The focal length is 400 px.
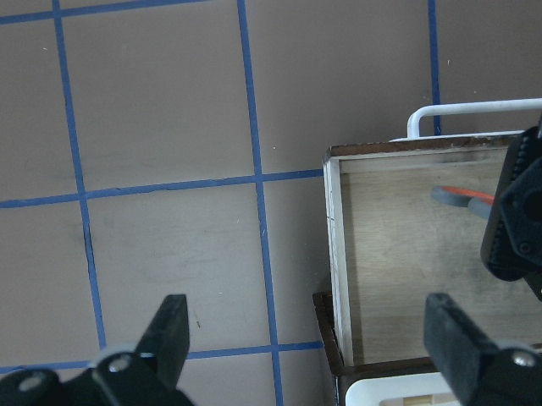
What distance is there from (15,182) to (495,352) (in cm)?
59.4

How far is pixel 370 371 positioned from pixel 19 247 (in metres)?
0.48

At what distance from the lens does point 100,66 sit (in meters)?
0.51

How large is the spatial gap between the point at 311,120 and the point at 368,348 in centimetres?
28.4

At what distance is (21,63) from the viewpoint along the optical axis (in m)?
0.52

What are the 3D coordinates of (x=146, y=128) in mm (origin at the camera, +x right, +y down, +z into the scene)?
(-172, -98, 521)

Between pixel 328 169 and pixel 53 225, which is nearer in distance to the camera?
pixel 328 169

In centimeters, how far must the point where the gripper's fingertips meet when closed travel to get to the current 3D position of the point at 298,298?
39.1

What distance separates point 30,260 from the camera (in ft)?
1.77

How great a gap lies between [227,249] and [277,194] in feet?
0.33

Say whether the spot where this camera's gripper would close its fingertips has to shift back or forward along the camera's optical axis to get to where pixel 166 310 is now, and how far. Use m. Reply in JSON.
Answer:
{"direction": "back", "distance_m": 0.029}

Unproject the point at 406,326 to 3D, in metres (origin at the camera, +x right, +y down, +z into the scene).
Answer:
(0.132, 0.128, 0.407)

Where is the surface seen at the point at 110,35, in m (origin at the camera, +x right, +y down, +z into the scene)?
(-0.216, -0.217, 0.511)

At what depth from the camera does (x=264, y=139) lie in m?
0.52

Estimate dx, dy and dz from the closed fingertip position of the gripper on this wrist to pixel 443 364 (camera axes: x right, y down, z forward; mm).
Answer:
(41, 13, -33)

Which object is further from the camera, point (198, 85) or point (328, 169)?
point (198, 85)

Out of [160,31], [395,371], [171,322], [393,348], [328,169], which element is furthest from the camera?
[160,31]

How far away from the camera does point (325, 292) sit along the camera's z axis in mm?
535

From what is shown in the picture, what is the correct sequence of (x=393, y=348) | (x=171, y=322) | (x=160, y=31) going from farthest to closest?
1. (x=160, y=31)
2. (x=393, y=348)
3. (x=171, y=322)

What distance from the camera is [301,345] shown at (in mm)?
545

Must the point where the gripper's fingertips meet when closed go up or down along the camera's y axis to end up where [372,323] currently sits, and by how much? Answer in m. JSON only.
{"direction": "down", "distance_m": 0.087}

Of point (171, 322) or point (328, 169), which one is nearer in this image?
point (171, 322)

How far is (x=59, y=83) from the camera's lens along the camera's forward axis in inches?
20.36

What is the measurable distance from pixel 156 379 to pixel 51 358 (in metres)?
0.57

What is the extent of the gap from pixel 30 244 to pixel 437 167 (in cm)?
52.6

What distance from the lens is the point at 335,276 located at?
38.6 cm

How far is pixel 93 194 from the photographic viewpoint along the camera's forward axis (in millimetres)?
530
